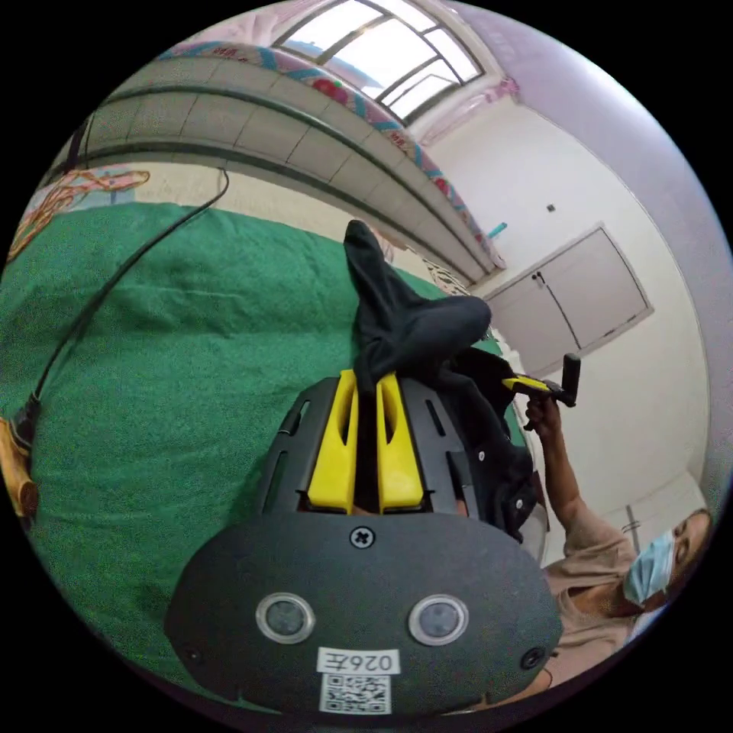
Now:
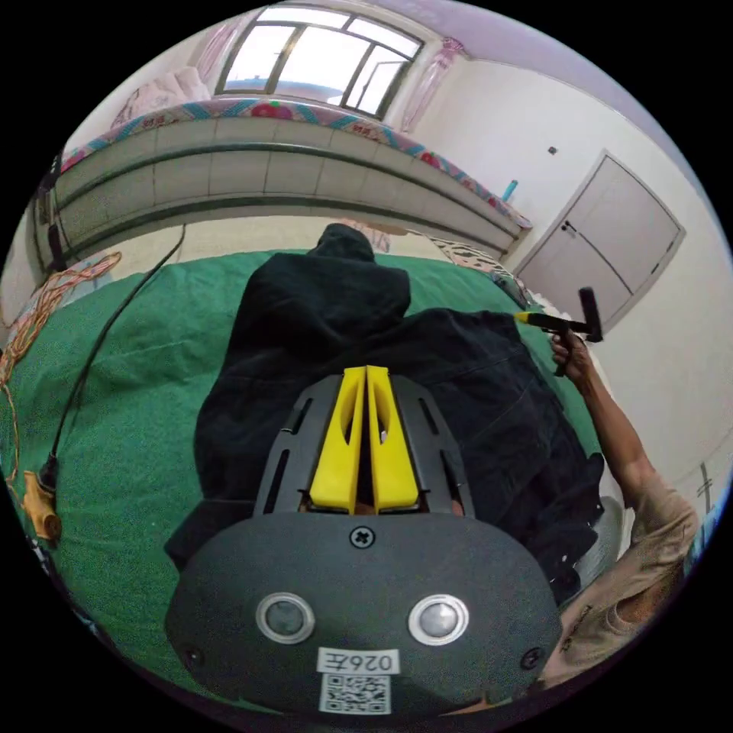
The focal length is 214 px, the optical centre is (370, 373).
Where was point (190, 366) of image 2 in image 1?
[238, 322]
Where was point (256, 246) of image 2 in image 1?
[292, 220]
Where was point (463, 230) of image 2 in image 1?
[444, 254]
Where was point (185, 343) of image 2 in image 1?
[235, 298]
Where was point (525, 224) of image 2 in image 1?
[500, 264]
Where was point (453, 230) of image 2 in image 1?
[436, 251]
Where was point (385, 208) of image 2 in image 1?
[385, 214]
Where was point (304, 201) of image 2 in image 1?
[318, 183]
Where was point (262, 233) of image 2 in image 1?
[296, 209]
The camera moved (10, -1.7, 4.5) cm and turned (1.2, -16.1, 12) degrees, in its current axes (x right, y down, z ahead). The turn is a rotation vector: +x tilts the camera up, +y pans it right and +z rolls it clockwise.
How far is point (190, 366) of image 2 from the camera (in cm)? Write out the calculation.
Match in image 1: (238, 322)
Lens distortion: too large to triangulate
Depth ≈ 17.2 cm
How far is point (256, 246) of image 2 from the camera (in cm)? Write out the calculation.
Match in image 1: (292, 220)
Lens distortion: too large to triangulate
Depth ≈ 30.2 cm
